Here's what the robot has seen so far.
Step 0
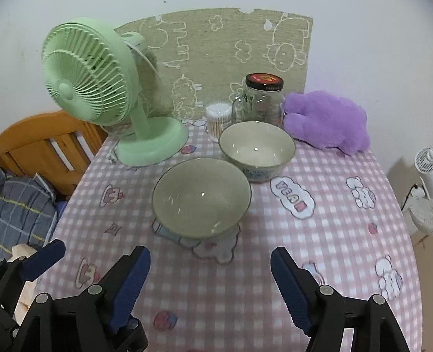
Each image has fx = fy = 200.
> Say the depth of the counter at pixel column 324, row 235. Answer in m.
About 0.268m from the camera.
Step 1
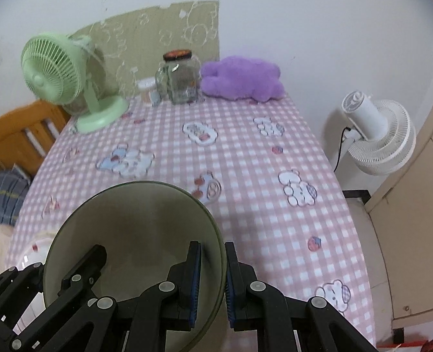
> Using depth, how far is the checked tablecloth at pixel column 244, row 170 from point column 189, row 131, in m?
Straight line: 0.157m.
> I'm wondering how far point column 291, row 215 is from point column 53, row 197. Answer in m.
0.470m
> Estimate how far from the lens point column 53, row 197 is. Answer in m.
It's about 0.322m away.
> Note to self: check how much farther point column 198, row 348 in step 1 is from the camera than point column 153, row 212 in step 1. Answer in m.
Point column 198, row 348 in step 1 is 0.033m farther back.
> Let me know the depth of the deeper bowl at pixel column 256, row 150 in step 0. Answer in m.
The camera is 0.356m from the deeper bowl at pixel column 256, row 150 in step 0.
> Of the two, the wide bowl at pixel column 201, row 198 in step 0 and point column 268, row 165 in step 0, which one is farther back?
Point column 268, row 165 in step 0 is the more distant one.
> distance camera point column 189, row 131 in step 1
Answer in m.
That's 0.429m.
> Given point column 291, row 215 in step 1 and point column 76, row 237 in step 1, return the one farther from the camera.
Probably point column 291, row 215 in step 1.
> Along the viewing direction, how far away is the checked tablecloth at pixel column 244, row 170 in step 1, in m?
Depth: 0.355m.
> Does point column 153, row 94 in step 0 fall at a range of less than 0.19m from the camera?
No
